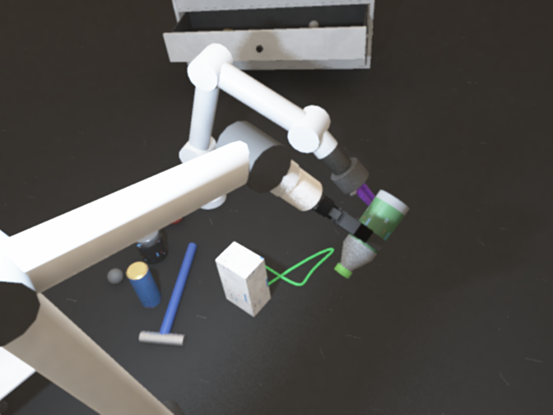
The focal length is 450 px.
[request] Which one is more in the foreground, the bottle near (382, 226) or the jar near (152, 248)? Tell me briefly.
[reply] The bottle is closer to the camera.
[request] Is the ball near (115, 276) nearer to the point the photo was taken from than point (113, 181)?
[reply] Yes
[request] Can you see whether point (230, 253) or point (112, 55) is farther from the camera? Tell me briefly.
[reply] Point (112, 55) sits farther back.
[request] I need to know if point (332, 73) is closer than 47 inches to the camera.
[reply] No
[request] I'd like to know which is nearer the camera: point (38, 382) or point (208, 207). Tell me briefly.
[reply] Looks like point (38, 382).
[request] Please give distance of the bottle near (382, 226) from the jar near (152, 248). A rough figure will do. Tell me briefly.
[reply] ~26 inches
[request] Point (285, 272) is how far from the camera? A rough figure will do. Tell me briefly.
[reply] The depth is 47 inches.
